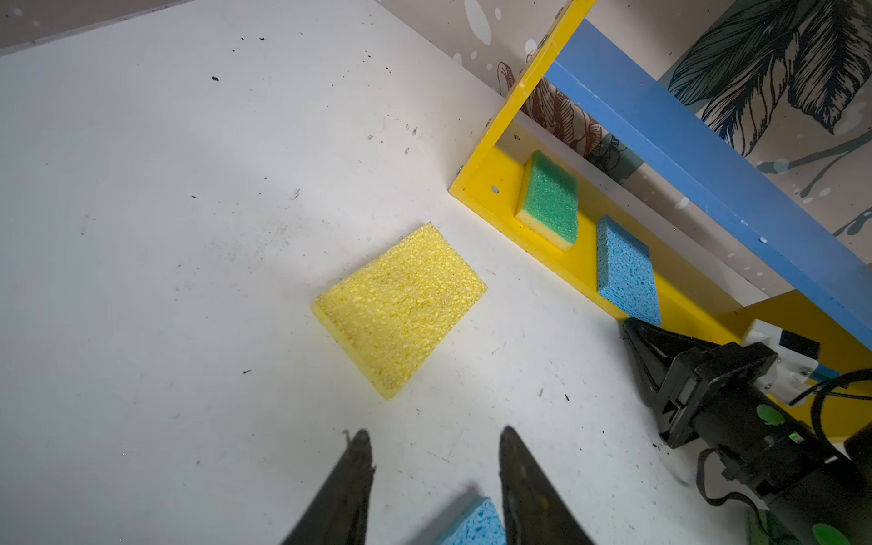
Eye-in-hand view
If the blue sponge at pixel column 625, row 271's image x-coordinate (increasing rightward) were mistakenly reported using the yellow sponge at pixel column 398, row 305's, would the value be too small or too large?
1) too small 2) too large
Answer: 1
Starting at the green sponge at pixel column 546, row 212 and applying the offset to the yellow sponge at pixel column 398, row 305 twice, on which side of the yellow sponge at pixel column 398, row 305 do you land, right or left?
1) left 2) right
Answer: 1
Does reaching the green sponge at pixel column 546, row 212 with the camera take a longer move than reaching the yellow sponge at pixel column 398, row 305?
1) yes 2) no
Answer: 1
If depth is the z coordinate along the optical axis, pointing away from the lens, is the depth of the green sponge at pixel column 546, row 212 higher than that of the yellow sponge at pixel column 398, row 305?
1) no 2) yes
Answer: 2
